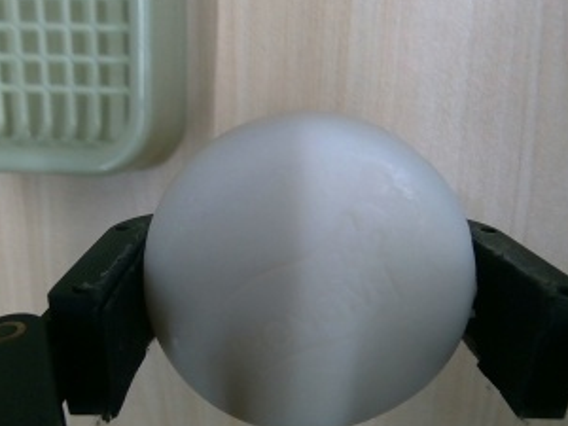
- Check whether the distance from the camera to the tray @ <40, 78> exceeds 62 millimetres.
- yes
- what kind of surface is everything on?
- it's a light surface with a wood grain look.
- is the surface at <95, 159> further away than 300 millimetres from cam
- no
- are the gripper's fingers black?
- yes, the gripper's fingers are black.
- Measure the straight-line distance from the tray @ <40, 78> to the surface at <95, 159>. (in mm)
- roughly 39 millimetres
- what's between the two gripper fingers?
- a smooth, round, whitish object is between the two fingers.
